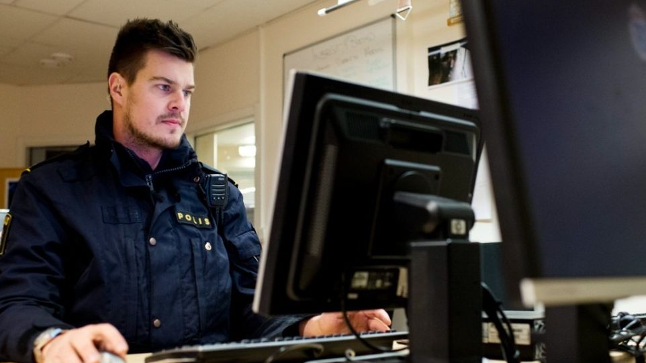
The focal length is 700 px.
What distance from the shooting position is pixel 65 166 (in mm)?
1684

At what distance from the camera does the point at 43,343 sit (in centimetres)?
113

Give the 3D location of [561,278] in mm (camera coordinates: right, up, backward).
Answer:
(229, -93, -668)

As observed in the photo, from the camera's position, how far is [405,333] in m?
1.31

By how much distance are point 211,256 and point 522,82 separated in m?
1.19

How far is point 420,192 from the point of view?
41.2 inches

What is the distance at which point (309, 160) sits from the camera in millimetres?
949

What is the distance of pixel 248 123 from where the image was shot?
5.25 meters

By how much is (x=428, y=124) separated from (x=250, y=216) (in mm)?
4178

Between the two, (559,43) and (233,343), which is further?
(233,343)

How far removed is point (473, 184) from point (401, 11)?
9.15 ft

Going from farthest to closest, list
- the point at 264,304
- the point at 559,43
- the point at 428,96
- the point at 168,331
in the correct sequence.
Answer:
the point at 428,96
the point at 168,331
the point at 264,304
the point at 559,43

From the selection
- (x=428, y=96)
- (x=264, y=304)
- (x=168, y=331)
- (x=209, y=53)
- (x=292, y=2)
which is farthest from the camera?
(x=209, y=53)

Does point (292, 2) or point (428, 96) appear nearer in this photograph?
point (428, 96)

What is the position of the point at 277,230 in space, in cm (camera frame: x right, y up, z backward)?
(-6, -7, -95)

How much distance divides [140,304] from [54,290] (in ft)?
0.68

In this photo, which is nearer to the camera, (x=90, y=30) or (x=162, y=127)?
(x=162, y=127)

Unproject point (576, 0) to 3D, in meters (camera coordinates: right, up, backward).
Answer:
(0.29, 0.21, -0.80)

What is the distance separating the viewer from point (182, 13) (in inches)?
187

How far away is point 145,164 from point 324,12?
6.39ft

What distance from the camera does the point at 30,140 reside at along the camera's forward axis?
6.57 m

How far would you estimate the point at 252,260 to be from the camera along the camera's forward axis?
1845 millimetres

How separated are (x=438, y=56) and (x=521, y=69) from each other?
10.2ft
